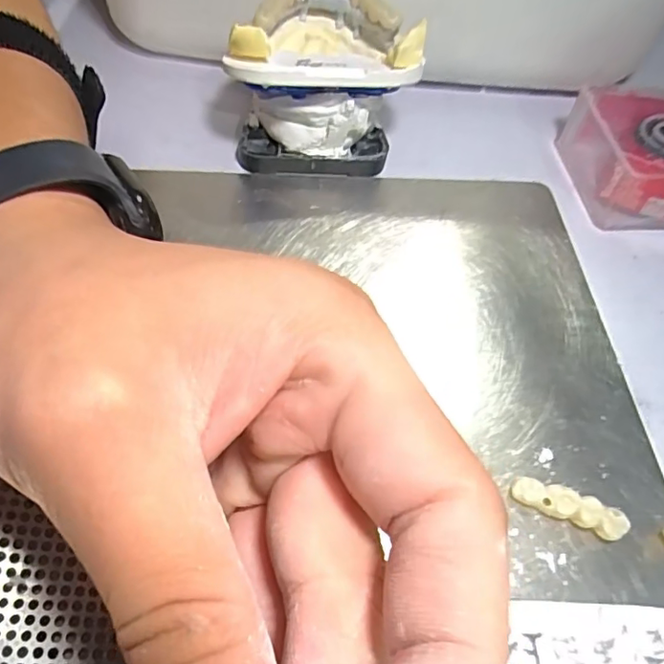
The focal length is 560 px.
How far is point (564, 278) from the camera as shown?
9.20 inches

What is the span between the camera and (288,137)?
0.25m

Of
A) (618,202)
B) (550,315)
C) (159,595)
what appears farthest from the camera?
(618,202)

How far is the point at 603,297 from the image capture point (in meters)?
0.23

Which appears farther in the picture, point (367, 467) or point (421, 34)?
point (421, 34)

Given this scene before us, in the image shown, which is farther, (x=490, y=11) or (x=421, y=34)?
(x=490, y=11)

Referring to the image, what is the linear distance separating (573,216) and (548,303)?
56 millimetres

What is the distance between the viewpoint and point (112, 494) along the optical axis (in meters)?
0.08

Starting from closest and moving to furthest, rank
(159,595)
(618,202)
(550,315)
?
(159,595)
(550,315)
(618,202)

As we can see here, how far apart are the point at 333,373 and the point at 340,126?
6.87 inches

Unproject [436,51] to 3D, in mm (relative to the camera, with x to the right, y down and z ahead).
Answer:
(49, -138, 289)

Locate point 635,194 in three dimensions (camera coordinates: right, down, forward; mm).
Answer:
(123, -56, 251)

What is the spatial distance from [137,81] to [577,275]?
24.3cm

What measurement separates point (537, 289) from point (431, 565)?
168 mm

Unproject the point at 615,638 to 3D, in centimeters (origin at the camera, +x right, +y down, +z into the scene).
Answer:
(5.2, 5.7, 10.9)

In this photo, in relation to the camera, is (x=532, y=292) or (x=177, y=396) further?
(x=532, y=292)

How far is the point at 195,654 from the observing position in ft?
0.25

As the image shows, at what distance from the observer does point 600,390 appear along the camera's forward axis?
204 millimetres

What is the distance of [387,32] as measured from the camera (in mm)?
235

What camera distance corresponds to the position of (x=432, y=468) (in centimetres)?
9.0

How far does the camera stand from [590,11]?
0.27 m

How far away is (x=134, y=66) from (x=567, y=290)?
250mm

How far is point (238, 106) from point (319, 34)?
0.05 m
